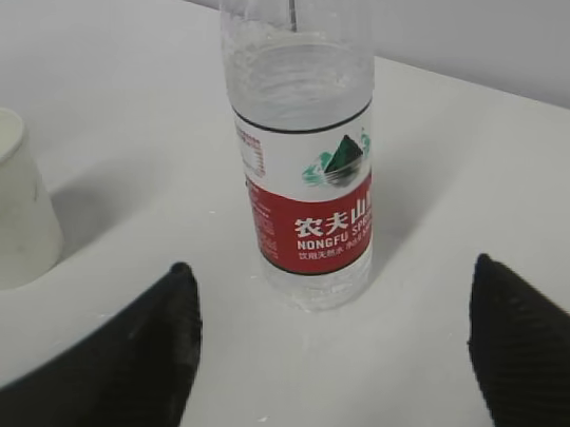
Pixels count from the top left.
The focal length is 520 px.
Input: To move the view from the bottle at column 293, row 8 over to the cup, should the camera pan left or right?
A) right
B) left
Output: B
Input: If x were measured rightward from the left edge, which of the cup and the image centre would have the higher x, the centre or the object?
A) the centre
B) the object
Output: A
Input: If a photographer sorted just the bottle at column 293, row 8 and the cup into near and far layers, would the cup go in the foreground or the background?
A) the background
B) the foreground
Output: A
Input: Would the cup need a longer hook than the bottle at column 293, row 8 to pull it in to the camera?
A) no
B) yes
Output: B
